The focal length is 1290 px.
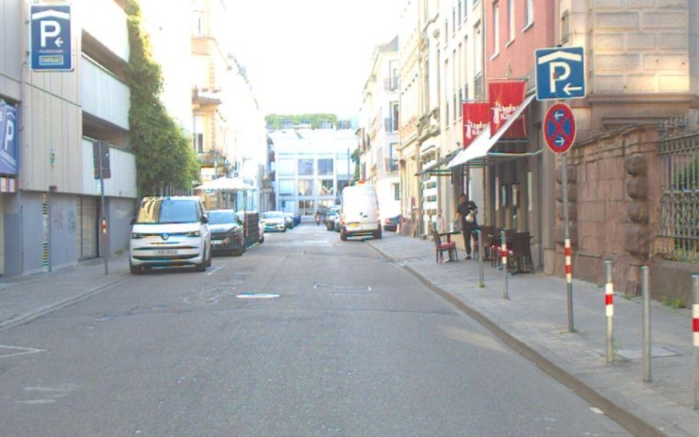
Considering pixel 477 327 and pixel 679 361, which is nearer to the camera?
pixel 679 361

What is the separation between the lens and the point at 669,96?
24.3 m

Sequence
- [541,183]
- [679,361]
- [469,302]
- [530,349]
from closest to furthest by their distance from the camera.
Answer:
1. [679,361]
2. [530,349]
3. [469,302]
4. [541,183]

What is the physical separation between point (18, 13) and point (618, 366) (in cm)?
2186

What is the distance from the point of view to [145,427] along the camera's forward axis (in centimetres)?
901

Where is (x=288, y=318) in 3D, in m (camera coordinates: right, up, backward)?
(-0.83, -1.30, -17.51)

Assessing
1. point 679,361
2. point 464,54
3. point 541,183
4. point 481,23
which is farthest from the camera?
point 464,54

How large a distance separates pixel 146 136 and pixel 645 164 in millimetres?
32001

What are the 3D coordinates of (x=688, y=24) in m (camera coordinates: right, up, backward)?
(6.40, 3.49, -24.41)

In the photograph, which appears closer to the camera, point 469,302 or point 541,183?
point 469,302

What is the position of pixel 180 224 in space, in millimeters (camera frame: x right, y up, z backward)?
(-4273, -151, -32657)

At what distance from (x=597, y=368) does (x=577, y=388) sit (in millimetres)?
633

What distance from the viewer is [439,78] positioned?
51938 millimetres

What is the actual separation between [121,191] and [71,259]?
346 inches

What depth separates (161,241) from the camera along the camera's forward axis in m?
32.4

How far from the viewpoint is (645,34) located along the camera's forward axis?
79.7 feet

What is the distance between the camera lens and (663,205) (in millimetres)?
19087

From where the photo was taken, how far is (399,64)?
242 ft

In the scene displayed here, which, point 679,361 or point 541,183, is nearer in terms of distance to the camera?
point 679,361

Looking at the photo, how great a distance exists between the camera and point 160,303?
2124cm

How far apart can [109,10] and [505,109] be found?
65.4 feet

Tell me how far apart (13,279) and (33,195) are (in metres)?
4.23

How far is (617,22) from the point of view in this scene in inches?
956
